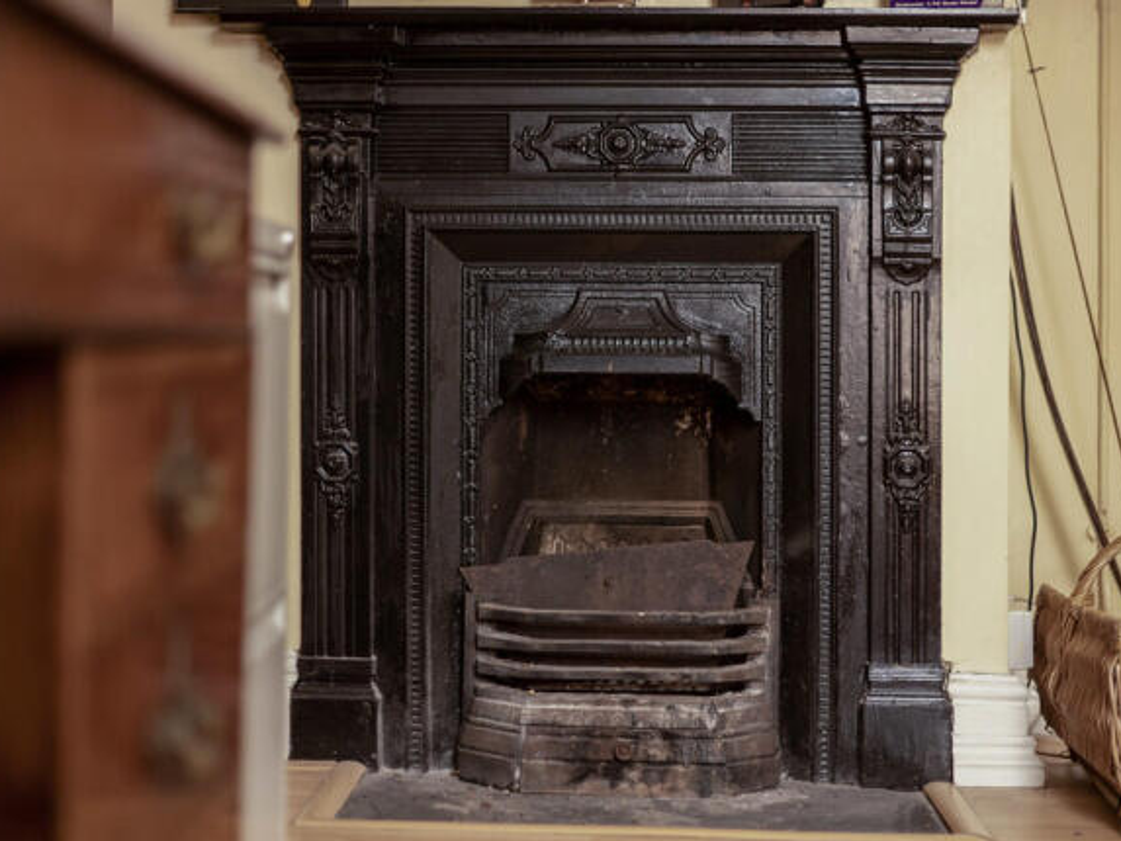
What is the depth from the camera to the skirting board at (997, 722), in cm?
270.0
